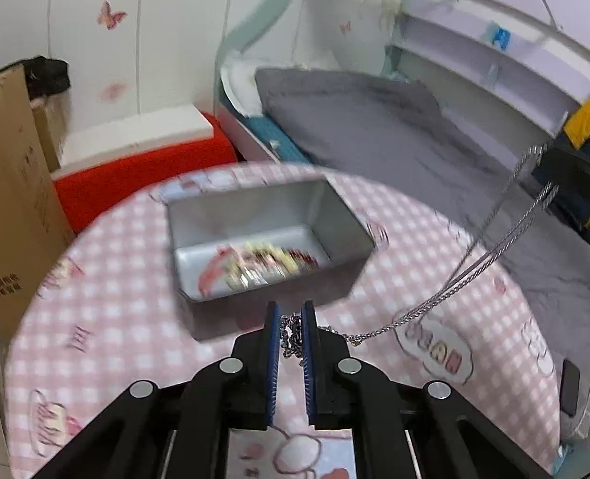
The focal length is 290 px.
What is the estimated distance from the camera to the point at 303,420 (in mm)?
175

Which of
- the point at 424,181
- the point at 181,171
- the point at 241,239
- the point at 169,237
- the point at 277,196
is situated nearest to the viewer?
the point at 169,237

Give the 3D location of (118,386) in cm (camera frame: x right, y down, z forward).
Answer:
(-12.7, 10.7, 16.1)

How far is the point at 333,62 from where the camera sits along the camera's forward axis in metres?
1.415

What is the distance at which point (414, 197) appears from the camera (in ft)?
2.534

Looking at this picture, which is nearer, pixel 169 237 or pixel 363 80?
pixel 169 237

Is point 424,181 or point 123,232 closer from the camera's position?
point 123,232

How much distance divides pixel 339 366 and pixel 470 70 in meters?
1.745

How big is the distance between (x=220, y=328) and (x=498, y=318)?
11.64 inches

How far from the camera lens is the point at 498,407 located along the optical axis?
0.619ft

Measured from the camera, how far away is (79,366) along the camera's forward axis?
0.526 ft

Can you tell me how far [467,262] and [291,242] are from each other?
8.76 inches

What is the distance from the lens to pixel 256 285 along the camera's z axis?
0.562ft

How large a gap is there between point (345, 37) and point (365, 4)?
262mm

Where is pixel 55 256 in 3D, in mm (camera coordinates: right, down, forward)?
(-678, 49, 617)

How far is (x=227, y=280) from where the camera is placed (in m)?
0.241

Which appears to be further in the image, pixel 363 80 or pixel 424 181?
pixel 363 80

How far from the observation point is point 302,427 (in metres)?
0.171

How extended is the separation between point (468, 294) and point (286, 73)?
1.151m

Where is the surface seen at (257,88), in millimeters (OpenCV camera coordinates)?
(-160, -645, 1122)

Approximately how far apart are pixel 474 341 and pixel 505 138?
1470 mm

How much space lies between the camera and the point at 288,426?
0.170 m

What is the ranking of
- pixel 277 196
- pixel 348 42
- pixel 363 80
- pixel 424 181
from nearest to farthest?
1. pixel 277 196
2. pixel 424 181
3. pixel 363 80
4. pixel 348 42
